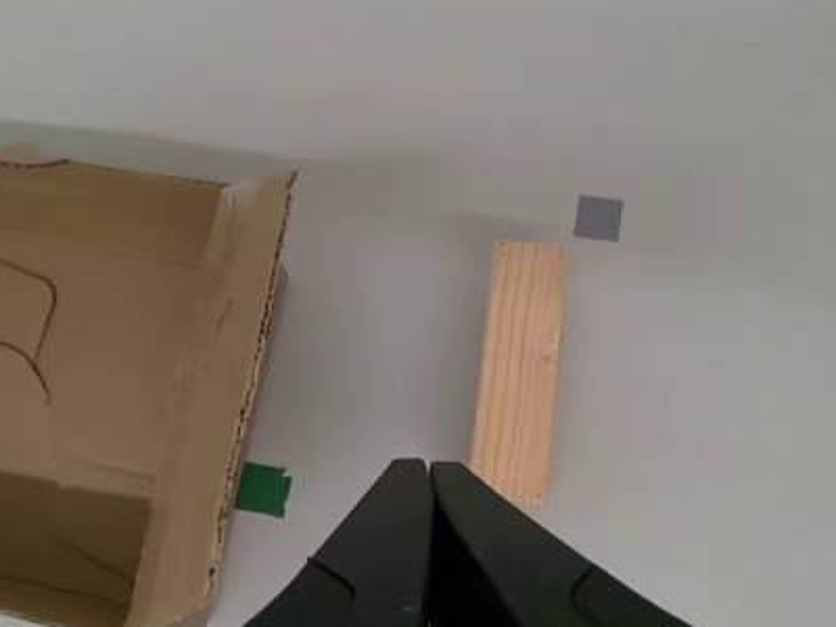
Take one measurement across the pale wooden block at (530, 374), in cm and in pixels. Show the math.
Real span ~ 3.6 cm
Endpoints: (480, 369), (559, 378)
Span in the image = sqrt((559 - 480)**2 + (378 - 369)**2) = 80 px
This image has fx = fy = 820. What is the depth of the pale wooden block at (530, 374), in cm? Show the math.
Distance = focal length * real span / span in the image = 820 * 3.6 / 80 = 36.9 cm
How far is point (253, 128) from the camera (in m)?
0.50
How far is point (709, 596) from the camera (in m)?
0.40
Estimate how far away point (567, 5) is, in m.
0.50
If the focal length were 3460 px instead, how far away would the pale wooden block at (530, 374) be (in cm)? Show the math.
Distance = focal length * real span / span in the image = 3460 * 3.6 / 80 = 155.7 cm
